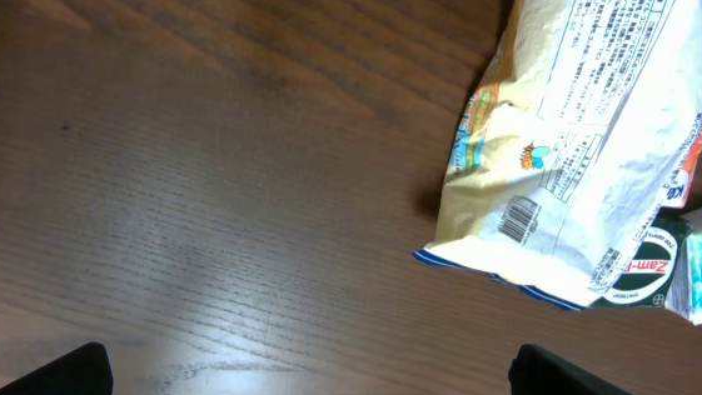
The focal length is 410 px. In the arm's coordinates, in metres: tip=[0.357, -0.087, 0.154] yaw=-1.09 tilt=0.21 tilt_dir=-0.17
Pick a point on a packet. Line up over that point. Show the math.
Packet: at (583, 119)
Going straight down, the gripper lands at: (271, 202)
Offset right in the image ~ 0.159 m
Offset up in the image ~ 0.055 m
Image right, in the arm's axes = (cos(yaw), sin(yaw)) = (cos(-1.09), sin(-1.09)) = (0.462, -0.887)
Image up, in the arm's axes = (-sin(yaw), cos(yaw)) = (0.887, 0.462)
Move = offset right * image right + offset up * image up = 0.159 * (0.462, -0.887) + 0.055 * (0.887, 0.462) = (0.122, -0.116) m
New position = tip + move = (0.357, -0.087) + (0.122, -0.116) = (0.479, -0.203) m
Distance to move = sqrt(0.122**2 + (-0.116)**2) = 0.168 m
Lined up before the move (within 0.02 m)? 0.168 >= 0.02, so no
